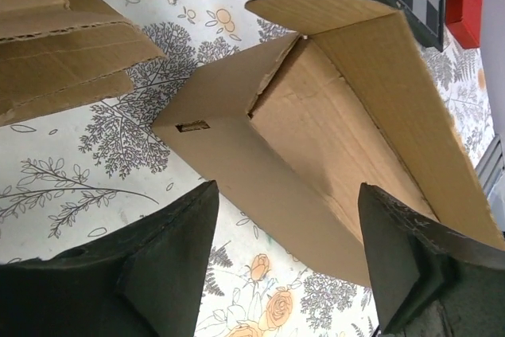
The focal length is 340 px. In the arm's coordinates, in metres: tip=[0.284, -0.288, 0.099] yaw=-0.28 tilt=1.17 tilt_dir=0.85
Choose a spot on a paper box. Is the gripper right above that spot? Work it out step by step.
Paper box: pixel (36, 34)
Going straight down, the gripper lands at: (190, 190)
Error right in the image ≈ -0.094 m
Error up in the image ≈ 0.040 m
Image right, in the arm's axes = (cos(yaw), sin(yaw)) = (cos(-0.28), sin(-0.28)) = (0.961, -0.276)
Image up, in the arm's axes = (-sin(yaw), cos(yaw)) = (0.276, 0.961)
Move = error right · image right + error up · image up = -0.094 · (0.961, -0.276) + 0.040 · (0.276, 0.961) = (-0.079, 0.064) m
Goal = tip + move = (0.284, -0.288) + (-0.079, 0.064) = (0.205, -0.224) m
Distance to move = √((-0.079)² + 0.064²) = 0.102 m
Lined up (within 0.02 m)? 0.102 ≥ 0.02, so no
